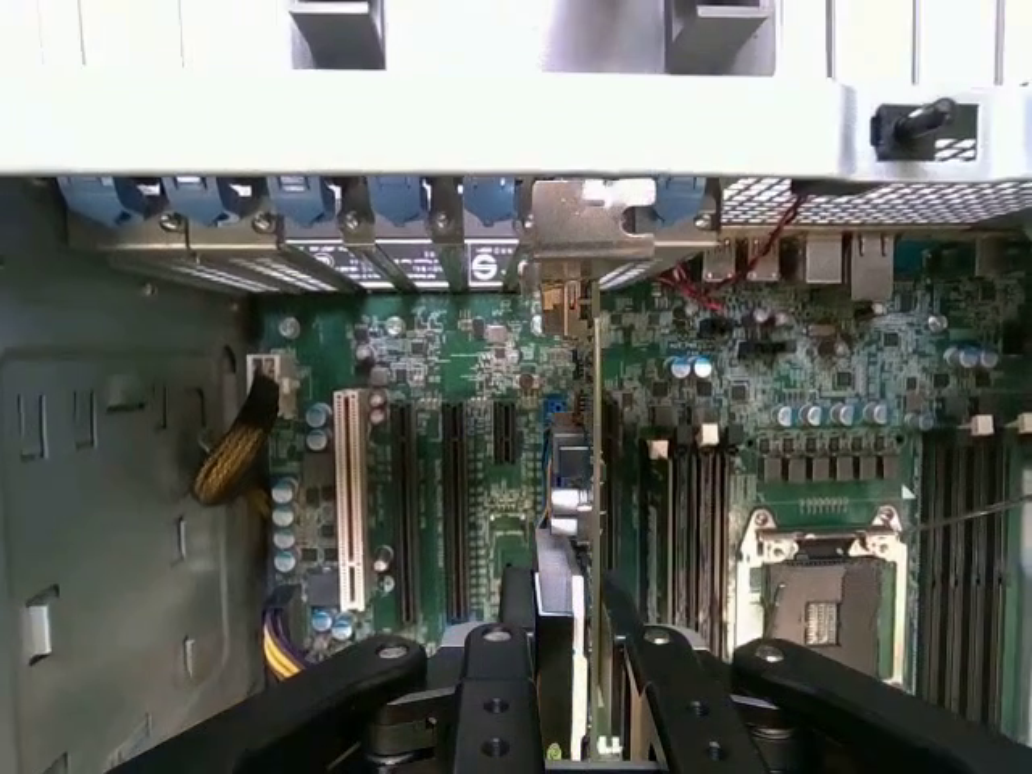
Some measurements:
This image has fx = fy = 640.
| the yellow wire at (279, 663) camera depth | 23 cm |
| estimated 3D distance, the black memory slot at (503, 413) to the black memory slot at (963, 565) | 21 cm |
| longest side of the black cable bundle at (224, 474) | 4 cm |
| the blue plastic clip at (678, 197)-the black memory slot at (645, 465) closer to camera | the blue plastic clip |
